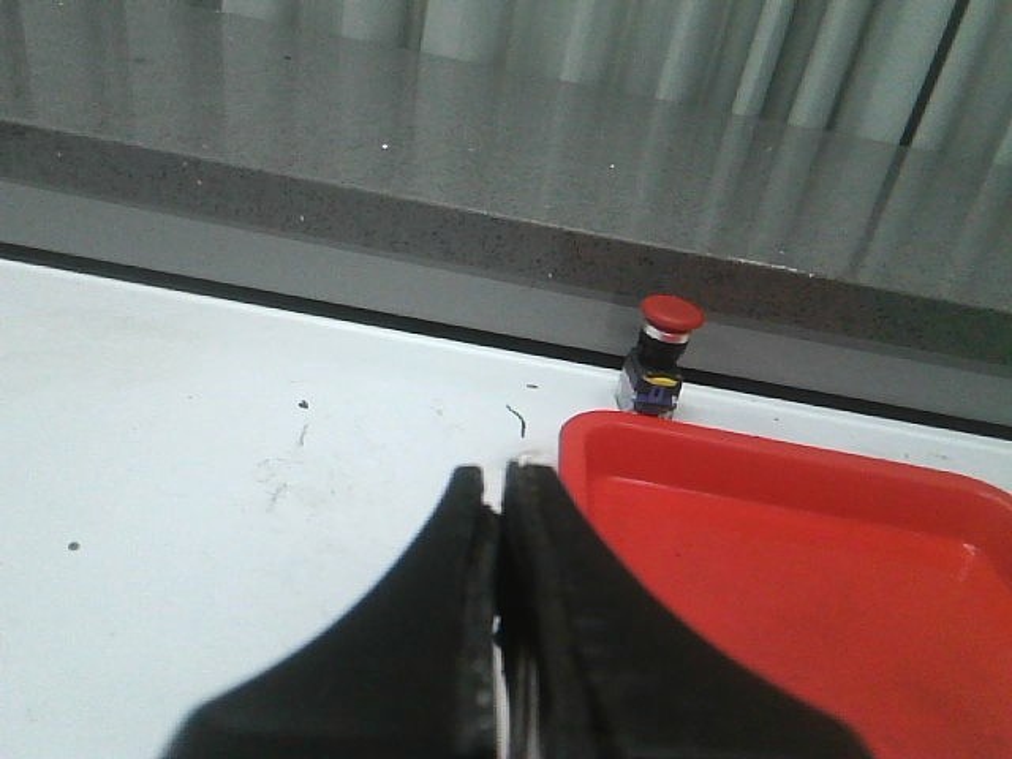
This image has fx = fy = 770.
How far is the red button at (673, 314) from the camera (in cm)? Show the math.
Real size ≈ 3.6 cm
Edge pixels: (643, 309), (704, 319)
Size in pixels = sqrt((704 - 643)^2 + (319 - 309)^2) = 62 px
Distance from the camera = focal length * real size / size in pixels = 770 * 3.6 / 62 = 44.7 cm
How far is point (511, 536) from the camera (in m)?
0.109
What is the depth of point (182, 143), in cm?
51.9
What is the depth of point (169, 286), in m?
0.548
